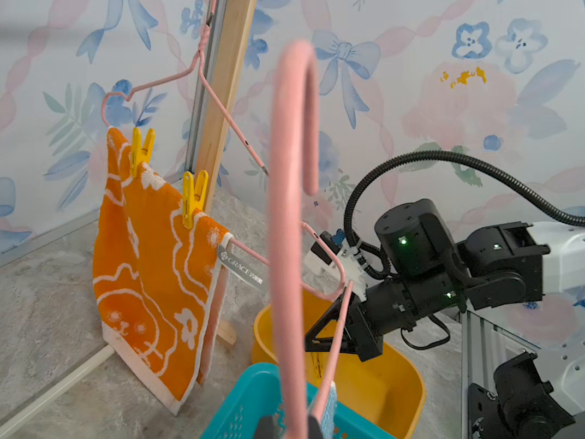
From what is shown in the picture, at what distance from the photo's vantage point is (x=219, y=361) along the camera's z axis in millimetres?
527

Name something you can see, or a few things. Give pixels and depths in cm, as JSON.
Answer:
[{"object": "orange towel", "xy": [146, 297], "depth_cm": 46.1}]

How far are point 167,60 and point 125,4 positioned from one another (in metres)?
0.143

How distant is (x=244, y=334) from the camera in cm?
57.6

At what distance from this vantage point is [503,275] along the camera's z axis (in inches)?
15.07

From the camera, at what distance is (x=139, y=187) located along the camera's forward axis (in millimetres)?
411

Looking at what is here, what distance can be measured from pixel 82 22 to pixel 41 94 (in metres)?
0.115

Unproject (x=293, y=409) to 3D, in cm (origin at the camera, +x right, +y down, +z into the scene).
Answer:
(0.0, 3.4, 7.1)

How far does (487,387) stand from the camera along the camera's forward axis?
64.5 cm

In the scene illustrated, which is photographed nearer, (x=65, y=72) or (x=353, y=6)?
(x=65, y=72)

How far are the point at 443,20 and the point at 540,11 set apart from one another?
0.469 ft

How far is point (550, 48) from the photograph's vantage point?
0.599 meters

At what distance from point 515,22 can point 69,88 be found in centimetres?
71.6

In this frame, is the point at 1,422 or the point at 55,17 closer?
the point at 1,422

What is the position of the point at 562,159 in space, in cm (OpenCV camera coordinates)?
(47.7, -9.9, 65.0)

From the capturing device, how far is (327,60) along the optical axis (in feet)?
2.438

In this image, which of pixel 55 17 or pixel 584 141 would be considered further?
pixel 584 141

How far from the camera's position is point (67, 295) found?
52.9 cm
